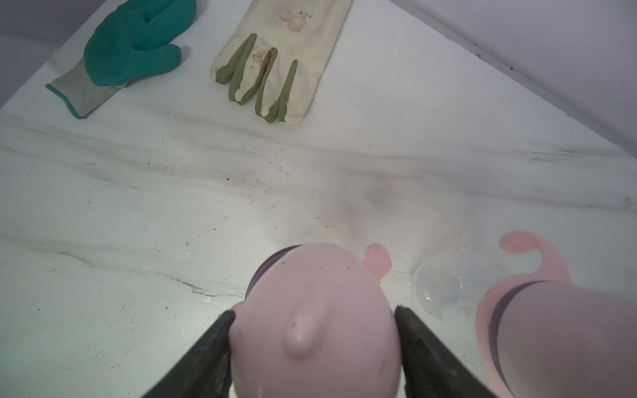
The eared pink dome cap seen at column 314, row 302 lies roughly 27 millimeters from the fingertips.
